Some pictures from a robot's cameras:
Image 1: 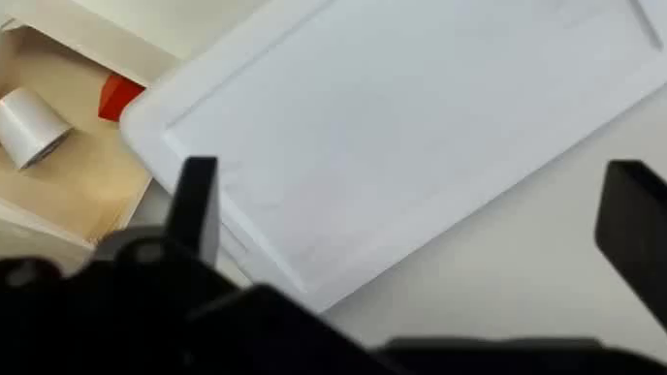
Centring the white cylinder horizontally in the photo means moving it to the right.
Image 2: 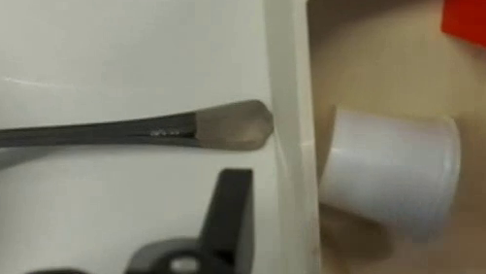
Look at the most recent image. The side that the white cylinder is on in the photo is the right.
